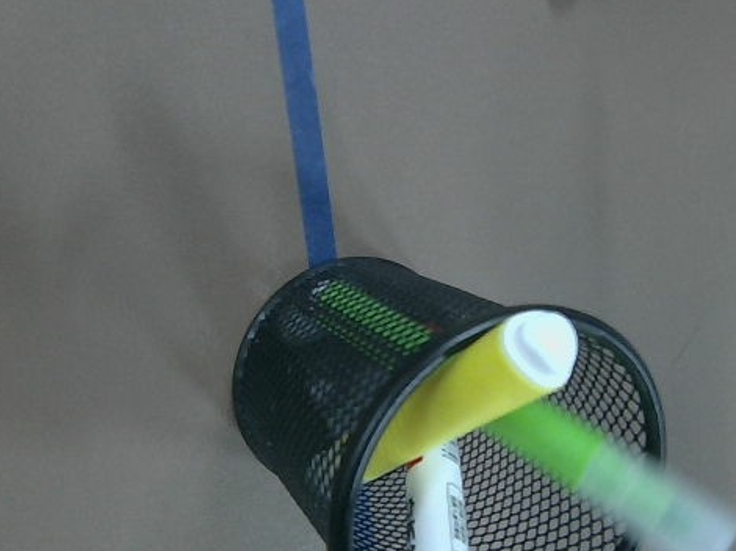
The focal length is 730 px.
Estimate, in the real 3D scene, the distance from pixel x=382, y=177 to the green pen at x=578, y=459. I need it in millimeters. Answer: 113 millimetres.
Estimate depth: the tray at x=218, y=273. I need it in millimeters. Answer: Not in view.
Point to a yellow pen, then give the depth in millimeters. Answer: x=461, y=396, 158 millimetres
